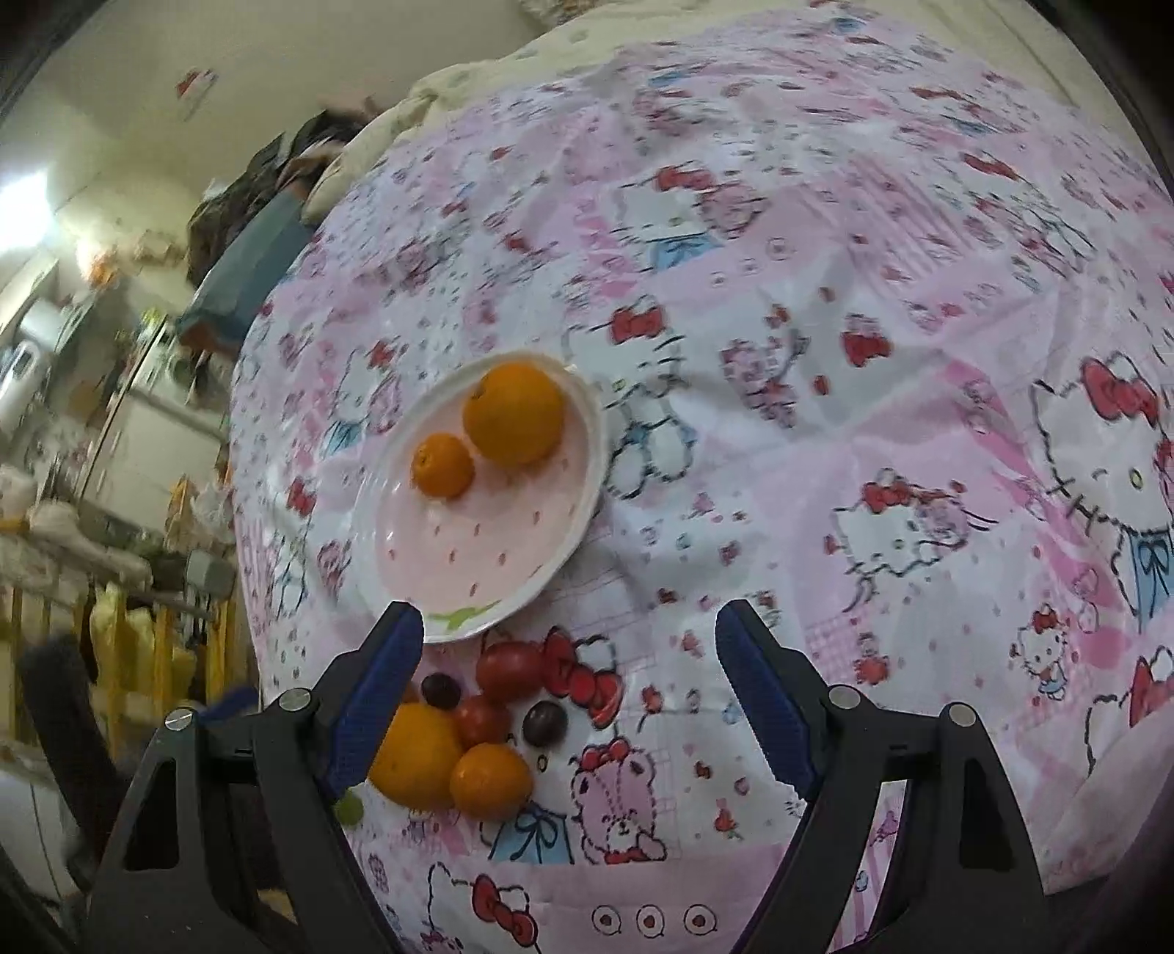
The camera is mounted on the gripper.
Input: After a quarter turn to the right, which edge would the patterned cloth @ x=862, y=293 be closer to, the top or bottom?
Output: bottom
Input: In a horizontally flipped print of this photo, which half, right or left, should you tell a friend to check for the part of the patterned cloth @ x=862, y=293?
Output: left
